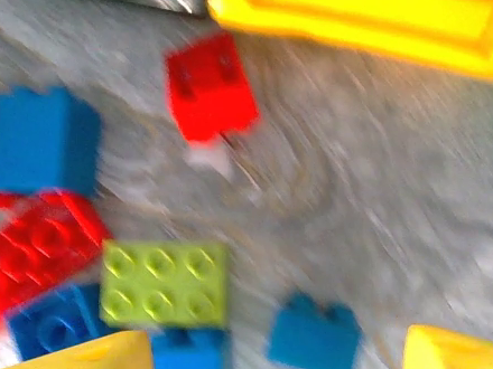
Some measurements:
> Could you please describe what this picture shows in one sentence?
A slightly blurry view of red, blue and yellow-green toy building bricks on a mottled grey surface, with part of a yellow object at the top and yellow gripper tips at the bottom.
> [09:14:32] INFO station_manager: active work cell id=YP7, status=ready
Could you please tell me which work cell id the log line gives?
Work cell YP7
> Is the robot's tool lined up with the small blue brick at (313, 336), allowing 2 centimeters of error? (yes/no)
no
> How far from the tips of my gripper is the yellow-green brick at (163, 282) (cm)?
8.9
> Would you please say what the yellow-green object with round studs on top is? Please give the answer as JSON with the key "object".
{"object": "toy building brick"}
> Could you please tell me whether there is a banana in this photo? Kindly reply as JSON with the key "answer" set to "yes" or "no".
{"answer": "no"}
